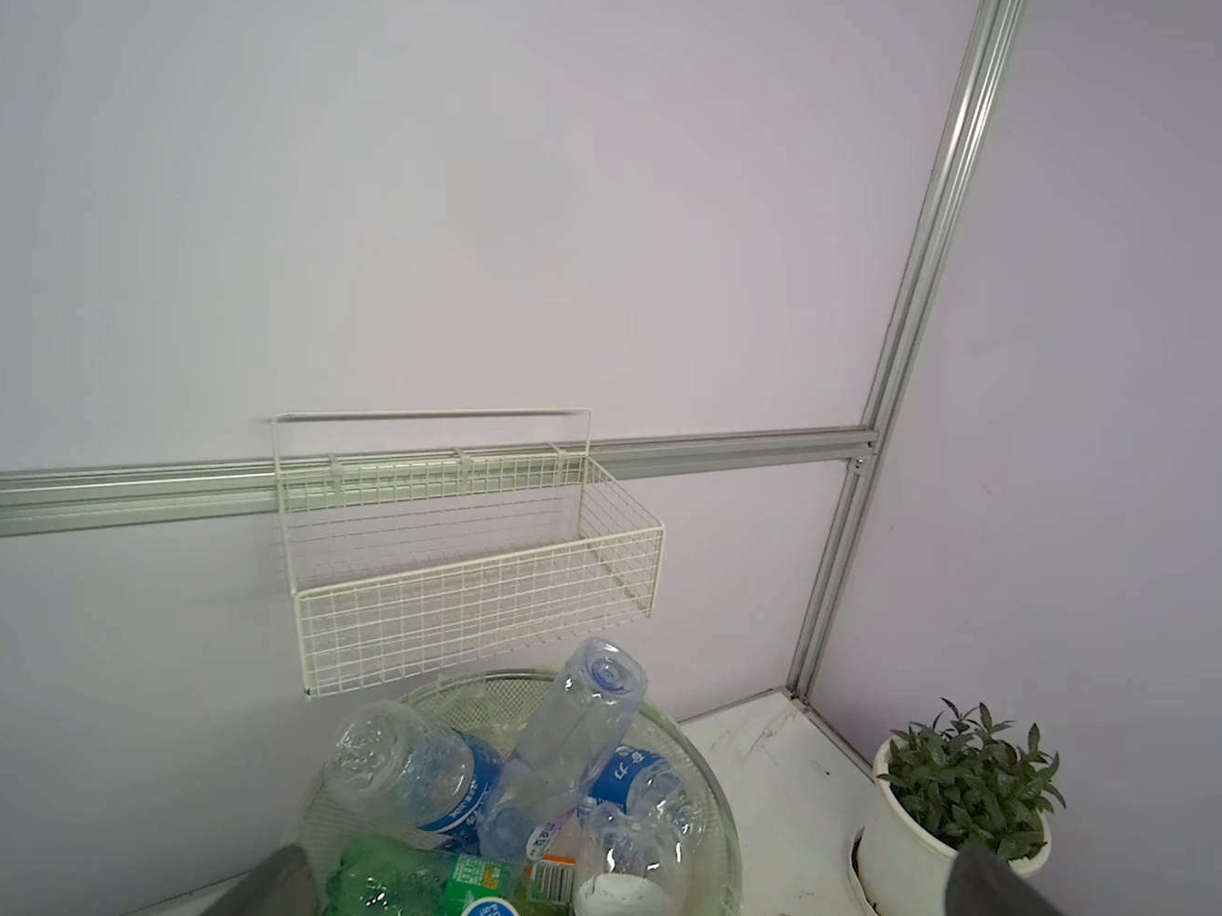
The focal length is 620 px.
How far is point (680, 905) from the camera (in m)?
0.37
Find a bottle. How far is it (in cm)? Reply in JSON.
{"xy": [570, 739], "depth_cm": 37.2}
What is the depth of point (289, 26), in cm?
38.3
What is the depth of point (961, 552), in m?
0.77
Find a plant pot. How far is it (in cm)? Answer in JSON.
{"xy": [902, 858], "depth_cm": 62.1}
